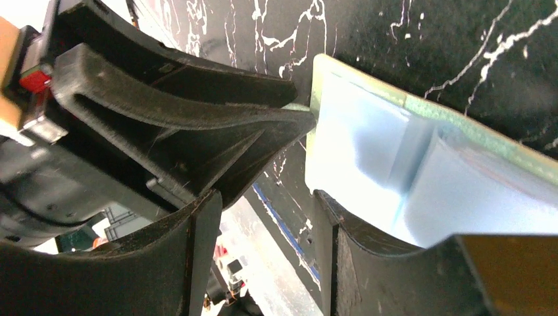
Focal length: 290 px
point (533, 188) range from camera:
0.09 m
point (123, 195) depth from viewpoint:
0.12 m
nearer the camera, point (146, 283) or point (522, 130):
point (146, 283)
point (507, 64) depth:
0.09 m
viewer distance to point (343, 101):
0.15 m
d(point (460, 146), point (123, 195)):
0.14 m
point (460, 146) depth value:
0.11 m
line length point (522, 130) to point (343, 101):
0.08 m
